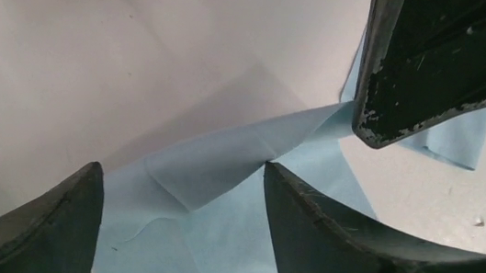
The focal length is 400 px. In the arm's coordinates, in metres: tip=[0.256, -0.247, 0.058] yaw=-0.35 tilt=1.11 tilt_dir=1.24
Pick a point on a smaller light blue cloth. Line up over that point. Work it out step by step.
Smaller light blue cloth: pixel (452, 142)
Going straight down, the gripper lands at: (186, 180)
Error right in the picture ≈ 0.129 m
Error up in the picture ≈ 0.018 m
Picture right, in the arm's axes = (cos(yaw), sin(yaw)) = (cos(-0.35), sin(-0.35)) = (0.939, -0.343)
Picture up, in the arm's axes = (-sin(yaw), cos(yaw)) = (0.343, 0.939)
Move = error right · picture right + error up · picture up = 0.129 · (0.939, -0.343) + 0.018 · (0.343, 0.939) = (0.127, -0.027) m
New position = tip + move = (0.256, -0.247) + (0.127, -0.027) = (0.383, -0.274) m
Length of the move = √(0.127² + (-0.027)²) = 0.130 m
Lined up already (within 0.02 m)? 0.130 ≥ 0.02, so no
